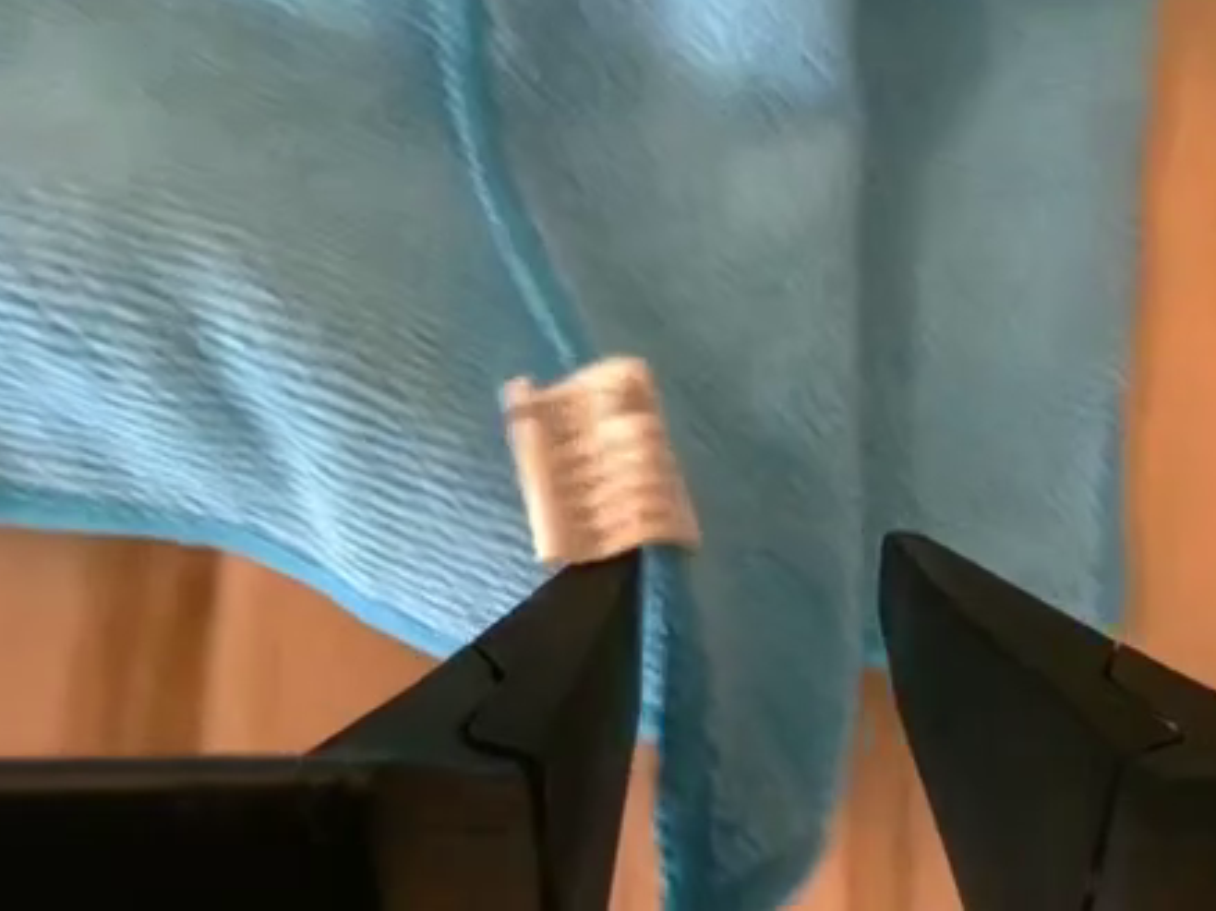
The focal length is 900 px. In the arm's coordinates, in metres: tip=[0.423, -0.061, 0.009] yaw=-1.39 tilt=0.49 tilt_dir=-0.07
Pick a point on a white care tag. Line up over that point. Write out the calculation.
White care tag: pixel (605, 491)
Going straight down, the gripper lands at: (759, 573)
Offset right in the picture ≈ -0.022 m
Offset up in the picture ≈ 0.010 m
Picture right, in the arm's axes = (cos(yaw), sin(yaw)) = (cos(-1.39), sin(-1.39)) = (0.180, -0.984)
Picture up, in the arm's axes = (-sin(yaw), cos(yaw)) = (0.984, 0.180)
Move = offset right * picture right + offset up * picture up = -0.022 * (0.180, -0.984) + 0.010 * (0.984, 0.180) = (0.006, 0.023) m
Target = tip + move = (0.423, -0.061) + (0.006, 0.023) = (0.429, -0.038) m
Distance to move = sqrt(0.006^2 + 0.023^2) = 0.024 m
Lined up before moving (within 0.02 m)? 0.024 >= 0.02, so no
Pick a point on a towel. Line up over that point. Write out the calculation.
Towel: pixel (198, 137)
Going straight down, the gripper lands at: (759, 573)
Offset right in the picture ≈ -0.075 m
Offset up in the picture ≈ 0.057 m
Picture right, in the arm's axes = (cos(yaw), sin(yaw)) = (cos(-1.39), sin(-1.39)) = (0.180, -0.984)
Picture up, in the arm's axes = (-sin(yaw), cos(yaw)) = (0.984, 0.180)
Move = offset right * picture right + offset up * picture up = -0.075 * (0.180, -0.984) + 0.057 * (0.984, 0.180) = (0.043, 0.084) m
Target = tip + move = (0.423, -0.061) + (0.043, 0.084) = (0.466, 0.023) m
Distance to move = sqrt(0.043^2 + 0.084^2) = 0.094 m
Lined up before moving (within 0.02 m)? 0.094 >= 0.02, so no
